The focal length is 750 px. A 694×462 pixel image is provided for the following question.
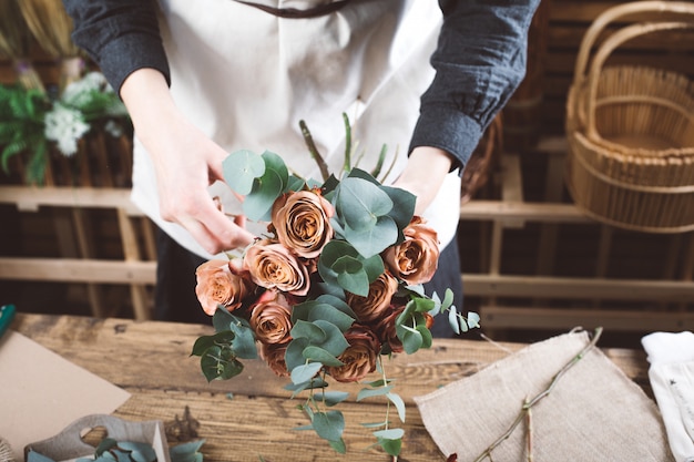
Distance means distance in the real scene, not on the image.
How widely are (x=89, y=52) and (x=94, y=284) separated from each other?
1.49 m

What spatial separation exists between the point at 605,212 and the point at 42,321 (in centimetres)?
148

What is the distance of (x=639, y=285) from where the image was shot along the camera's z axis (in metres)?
2.37

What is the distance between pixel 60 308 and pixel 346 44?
204 cm

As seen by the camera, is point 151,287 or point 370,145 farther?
point 151,287

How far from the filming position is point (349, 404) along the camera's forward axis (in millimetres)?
1184

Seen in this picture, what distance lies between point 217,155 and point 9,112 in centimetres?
138

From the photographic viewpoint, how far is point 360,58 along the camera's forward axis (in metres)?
1.30

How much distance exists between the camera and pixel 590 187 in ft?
6.81

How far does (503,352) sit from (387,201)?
59cm

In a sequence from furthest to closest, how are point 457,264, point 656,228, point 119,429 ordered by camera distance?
1. point 656,228
2. point 457,264
3. point 119,429

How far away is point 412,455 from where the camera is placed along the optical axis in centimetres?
110

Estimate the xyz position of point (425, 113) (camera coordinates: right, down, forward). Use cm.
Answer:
(12, -19, 120)

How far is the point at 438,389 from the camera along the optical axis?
1.20m

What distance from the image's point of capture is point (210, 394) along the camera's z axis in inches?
47.4

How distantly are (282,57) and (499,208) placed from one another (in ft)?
3.80

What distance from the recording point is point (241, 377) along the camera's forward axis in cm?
124

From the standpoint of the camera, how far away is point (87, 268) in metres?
2.49

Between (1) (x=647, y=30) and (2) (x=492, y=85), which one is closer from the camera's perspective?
(2) (x=492, y=85)

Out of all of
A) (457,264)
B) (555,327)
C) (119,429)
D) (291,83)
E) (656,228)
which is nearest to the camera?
(119,429)

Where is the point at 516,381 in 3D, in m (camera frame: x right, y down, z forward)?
(0.27, 0.24, 1.20)

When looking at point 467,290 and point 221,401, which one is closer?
point 221,401

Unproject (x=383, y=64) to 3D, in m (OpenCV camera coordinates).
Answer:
(0.06, -0.29, 1.30)
